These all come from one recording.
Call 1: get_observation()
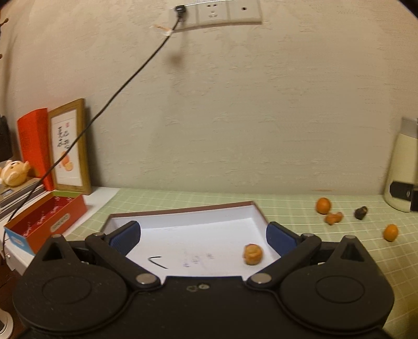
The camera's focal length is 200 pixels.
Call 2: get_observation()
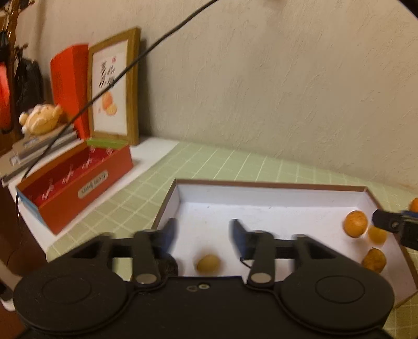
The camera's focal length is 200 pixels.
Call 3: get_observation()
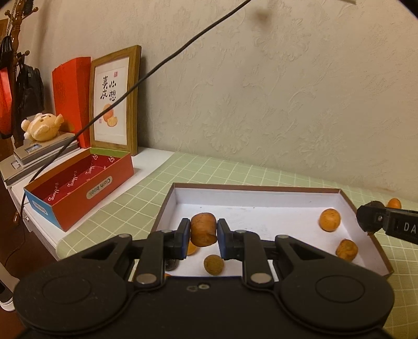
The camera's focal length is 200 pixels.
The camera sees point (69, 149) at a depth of 627 millimetres.
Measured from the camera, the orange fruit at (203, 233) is 137 millimetres away.
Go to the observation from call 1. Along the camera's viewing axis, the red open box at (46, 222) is 346 millimetres out.
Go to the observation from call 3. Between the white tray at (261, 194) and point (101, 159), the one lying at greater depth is point (101, 159).
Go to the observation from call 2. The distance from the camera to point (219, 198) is 299 millimetres.
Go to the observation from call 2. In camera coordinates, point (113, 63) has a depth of 459 millimetres.
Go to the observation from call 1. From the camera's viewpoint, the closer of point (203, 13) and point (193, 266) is point (193, 266).
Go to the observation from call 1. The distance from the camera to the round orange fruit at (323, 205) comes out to 405 millimetres.
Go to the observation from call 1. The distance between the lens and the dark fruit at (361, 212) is 357 millimetres.
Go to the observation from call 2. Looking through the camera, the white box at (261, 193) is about 285 millimetres away.
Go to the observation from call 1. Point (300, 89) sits 433 millimetres from the camera.
